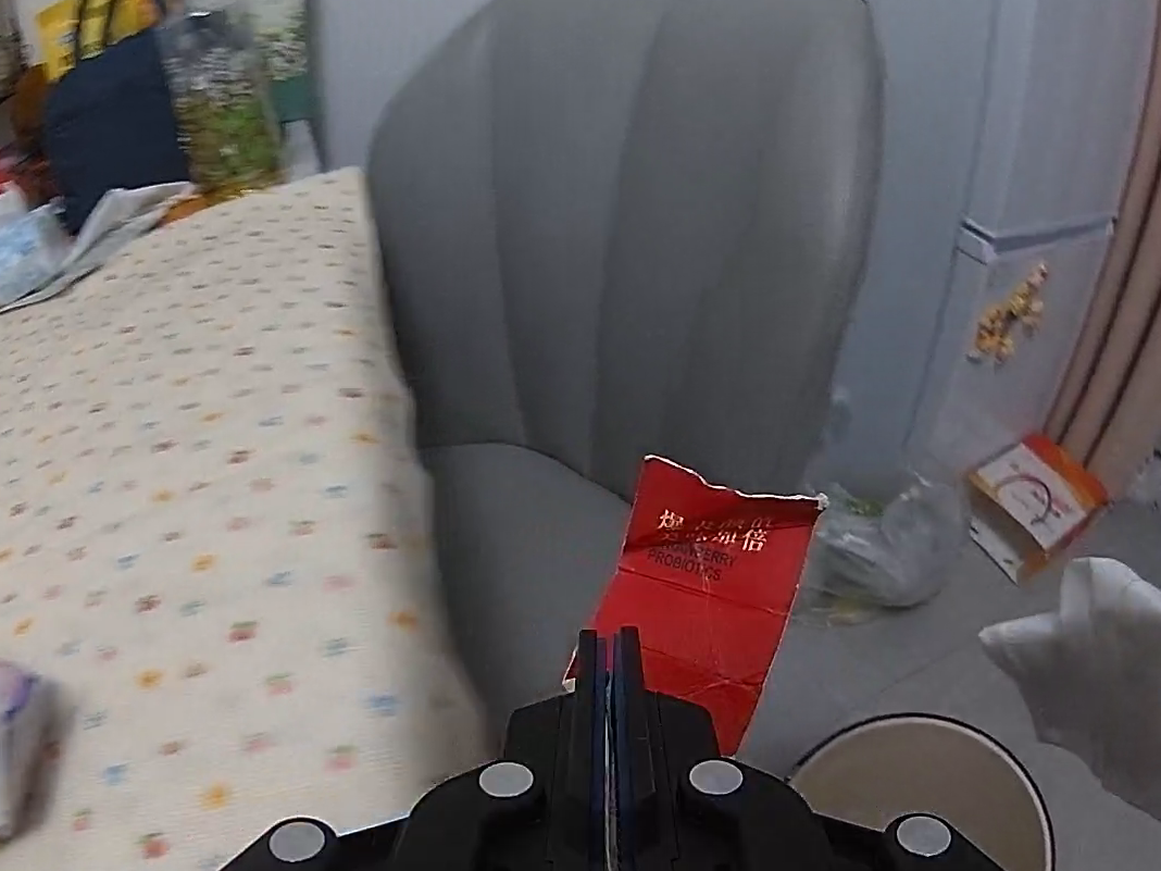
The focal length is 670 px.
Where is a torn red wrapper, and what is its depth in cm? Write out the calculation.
Location: (712, 561)
Opposite edges: (614, 574), (783, 630)
Apparent size = sqrt((783 - 614)^2 + (630 - 574)^2) = 178 px
True size: about 4.6 cm
Depth = focal length * true size / apparent size = 670 * 4.6 / 178 = 17.3 cm
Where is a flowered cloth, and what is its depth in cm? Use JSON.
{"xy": [169, 483], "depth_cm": 23.4}
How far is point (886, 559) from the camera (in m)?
0.885
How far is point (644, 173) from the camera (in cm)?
48.4
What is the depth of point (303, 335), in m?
0.311
